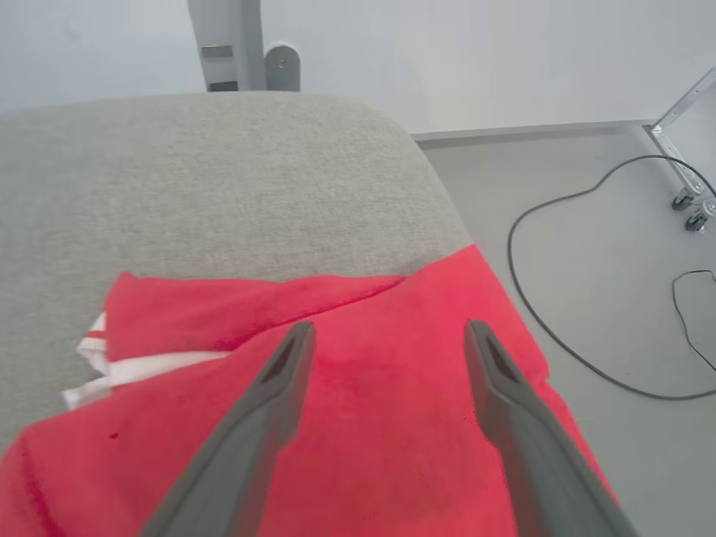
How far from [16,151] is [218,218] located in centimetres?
15.0

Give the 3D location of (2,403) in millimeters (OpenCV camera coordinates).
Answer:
(-162, 62, 171)

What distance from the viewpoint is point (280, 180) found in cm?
27.7

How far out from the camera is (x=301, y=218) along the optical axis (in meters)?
0.26

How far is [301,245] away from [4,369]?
0.529 ft

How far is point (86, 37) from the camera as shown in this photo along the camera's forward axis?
1.159ft

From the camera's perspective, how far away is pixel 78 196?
241mm

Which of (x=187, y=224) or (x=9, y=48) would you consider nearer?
(x=187, y=224)

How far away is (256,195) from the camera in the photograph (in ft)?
0.87

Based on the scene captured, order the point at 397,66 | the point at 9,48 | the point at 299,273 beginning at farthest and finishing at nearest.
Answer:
the point at 397,66
the point at 9,48
the point at 299,273

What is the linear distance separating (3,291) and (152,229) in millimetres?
79

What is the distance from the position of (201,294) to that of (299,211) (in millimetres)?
96

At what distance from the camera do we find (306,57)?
0.52 meters

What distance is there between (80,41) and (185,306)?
338 mm

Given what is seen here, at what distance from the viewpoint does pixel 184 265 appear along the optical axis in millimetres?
225

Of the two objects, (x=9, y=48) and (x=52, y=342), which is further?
(x=9, y=48)

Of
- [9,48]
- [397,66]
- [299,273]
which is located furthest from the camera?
[397,66]

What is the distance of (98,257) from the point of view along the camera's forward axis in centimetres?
21.8

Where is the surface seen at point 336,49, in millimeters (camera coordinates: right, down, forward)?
(-30, -315, 527)

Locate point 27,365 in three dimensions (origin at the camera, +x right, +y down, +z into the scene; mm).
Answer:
(-159, 46, 181)

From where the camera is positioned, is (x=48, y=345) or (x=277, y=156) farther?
(x=277, y=156)

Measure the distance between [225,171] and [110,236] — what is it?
86 millimetres

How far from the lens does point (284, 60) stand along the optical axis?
0.50 meters
